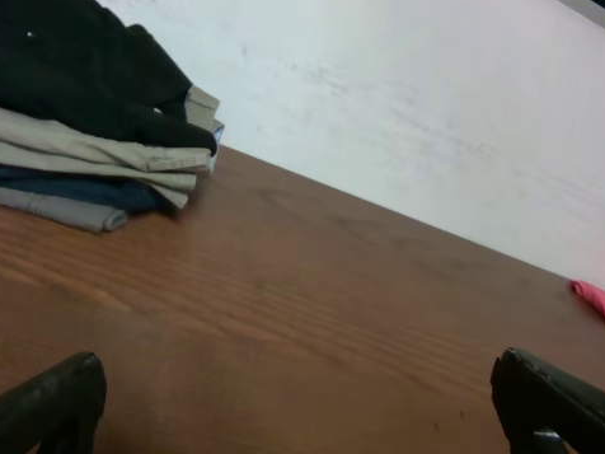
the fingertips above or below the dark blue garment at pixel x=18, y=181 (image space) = below
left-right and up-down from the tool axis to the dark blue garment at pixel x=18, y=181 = left: 22.0 centimetres / down: 3.7 centimetres
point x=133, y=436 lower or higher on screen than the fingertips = lower
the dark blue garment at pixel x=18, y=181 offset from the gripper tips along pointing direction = 23.1 centimetres
